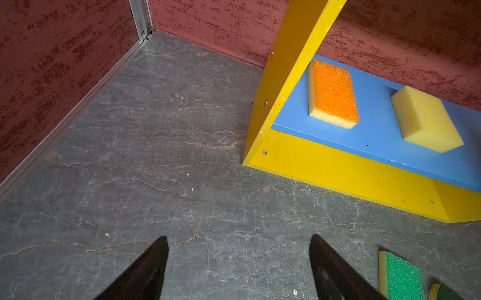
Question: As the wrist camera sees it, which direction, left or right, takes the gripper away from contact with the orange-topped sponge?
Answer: left

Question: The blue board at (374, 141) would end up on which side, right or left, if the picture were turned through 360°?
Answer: right

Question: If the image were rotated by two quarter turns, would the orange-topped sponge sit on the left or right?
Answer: left

